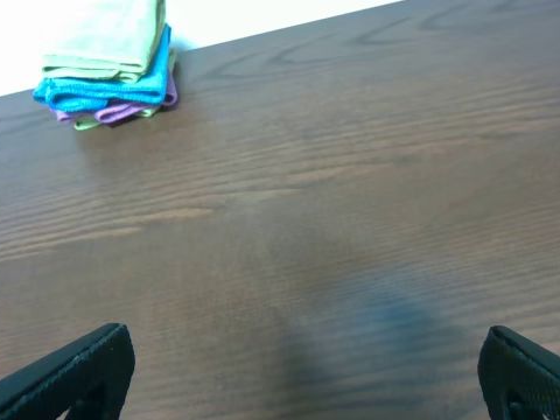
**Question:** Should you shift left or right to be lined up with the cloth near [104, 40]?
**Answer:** left

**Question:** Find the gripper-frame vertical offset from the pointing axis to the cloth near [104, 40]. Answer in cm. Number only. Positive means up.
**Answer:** 6.0

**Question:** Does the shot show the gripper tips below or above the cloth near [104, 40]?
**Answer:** below

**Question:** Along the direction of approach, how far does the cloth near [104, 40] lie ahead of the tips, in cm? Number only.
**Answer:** 35.1

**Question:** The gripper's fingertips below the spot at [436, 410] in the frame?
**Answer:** no

